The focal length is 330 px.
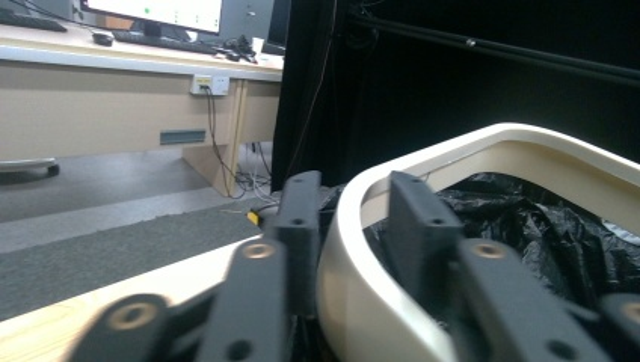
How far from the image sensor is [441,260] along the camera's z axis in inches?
3.19

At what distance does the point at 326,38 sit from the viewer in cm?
142.9

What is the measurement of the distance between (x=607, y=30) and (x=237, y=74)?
137.8 centimetres

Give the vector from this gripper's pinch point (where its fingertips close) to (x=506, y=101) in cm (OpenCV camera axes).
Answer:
(64.1, -28.5, 102.9)

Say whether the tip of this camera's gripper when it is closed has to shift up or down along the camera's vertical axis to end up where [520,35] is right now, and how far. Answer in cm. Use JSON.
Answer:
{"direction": "up", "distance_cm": 48.7}

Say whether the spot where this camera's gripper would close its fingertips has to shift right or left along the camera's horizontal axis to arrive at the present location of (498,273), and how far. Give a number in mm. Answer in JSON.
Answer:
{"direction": "right", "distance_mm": 26}

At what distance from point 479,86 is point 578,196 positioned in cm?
112.5

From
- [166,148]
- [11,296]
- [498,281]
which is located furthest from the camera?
[166,148]

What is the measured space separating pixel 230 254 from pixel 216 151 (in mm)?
1281

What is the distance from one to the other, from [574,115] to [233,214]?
149.1cm

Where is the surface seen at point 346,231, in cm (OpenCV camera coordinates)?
(0.7, 1.4, 9.3)

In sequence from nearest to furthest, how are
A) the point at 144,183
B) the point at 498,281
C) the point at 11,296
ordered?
the point at 498,281 < the point at 11,296 < the point at 144,183

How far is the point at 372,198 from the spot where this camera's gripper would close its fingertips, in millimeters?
31

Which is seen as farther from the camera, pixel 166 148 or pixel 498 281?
pixel 166 148

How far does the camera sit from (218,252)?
0.55 m

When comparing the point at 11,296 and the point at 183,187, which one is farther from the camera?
the point at 183,187

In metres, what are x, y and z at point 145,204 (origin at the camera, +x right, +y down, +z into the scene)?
(-0.873, 0.117, 1.626)

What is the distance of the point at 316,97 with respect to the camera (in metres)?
1.53

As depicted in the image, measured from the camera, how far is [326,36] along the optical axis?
1428 millimetres

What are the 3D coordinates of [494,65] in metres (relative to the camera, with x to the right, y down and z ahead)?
(0.606, -0.403, 1.138)

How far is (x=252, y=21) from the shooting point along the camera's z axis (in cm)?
255.4

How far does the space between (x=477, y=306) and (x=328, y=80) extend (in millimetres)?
1557

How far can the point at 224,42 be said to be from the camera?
5.958ft

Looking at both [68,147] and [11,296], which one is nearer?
[11,296]

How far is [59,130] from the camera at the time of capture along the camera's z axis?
1.20 meters

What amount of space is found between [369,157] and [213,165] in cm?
88.6

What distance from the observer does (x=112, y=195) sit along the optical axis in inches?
64.13
